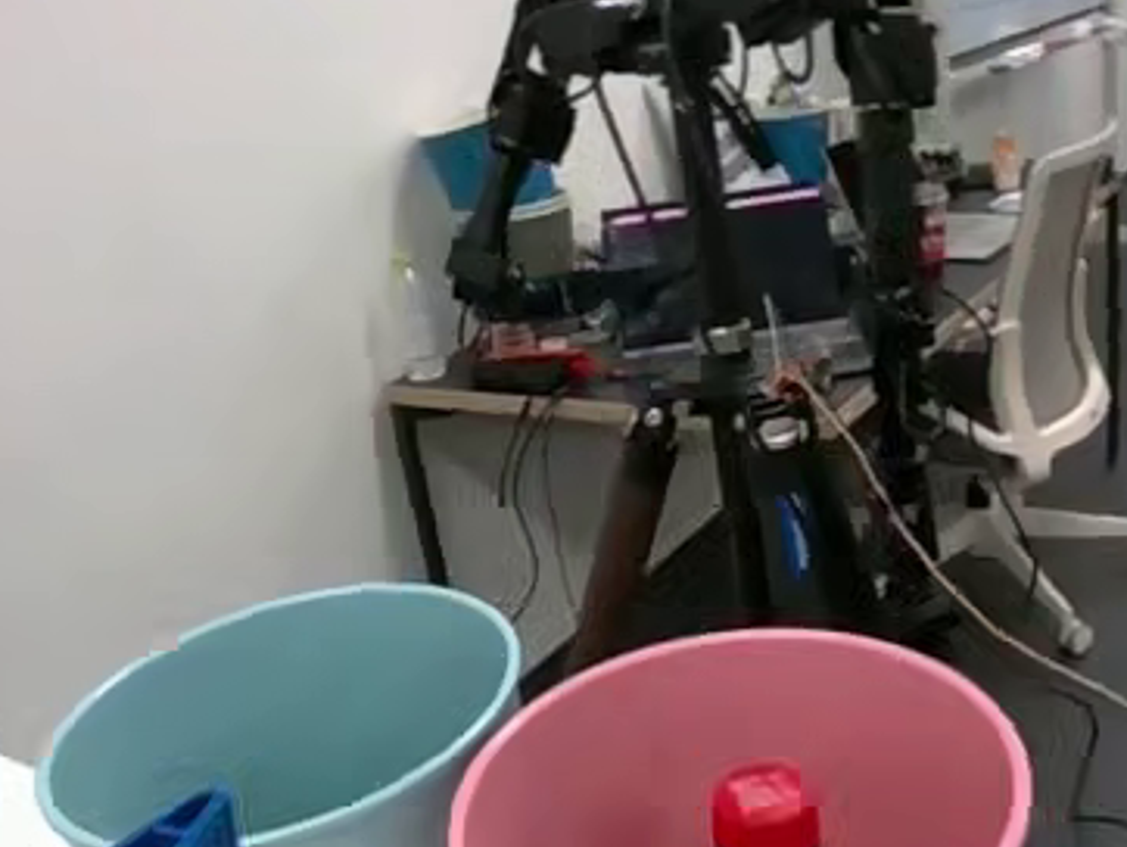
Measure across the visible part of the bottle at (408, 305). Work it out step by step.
Actual size: about 21.4 cm
Endpoints: (398, 253), (425, 381)
Size in pixels = sqrt((425 - 398)^2 + (381 - 253)^2) = 131 px
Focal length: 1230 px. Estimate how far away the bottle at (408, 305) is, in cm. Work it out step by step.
Distance = focal length * actual size / size in pixels = 1230 * 21.4 / 131 = 200.9 cm
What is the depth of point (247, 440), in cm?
178.4
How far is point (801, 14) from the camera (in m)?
0.79
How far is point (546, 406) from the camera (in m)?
1.80
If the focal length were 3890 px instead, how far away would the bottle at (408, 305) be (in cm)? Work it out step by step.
Distance = focal length * actual size / size in pixels = 3890 * 21.4 / 131 = 635.5 cm
